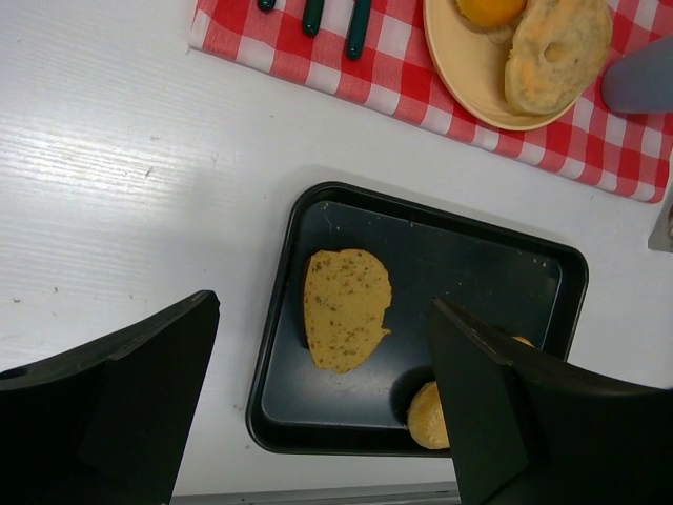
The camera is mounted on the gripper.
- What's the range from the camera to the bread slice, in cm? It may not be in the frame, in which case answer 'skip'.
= 35.8
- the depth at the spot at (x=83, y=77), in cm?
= 29.1
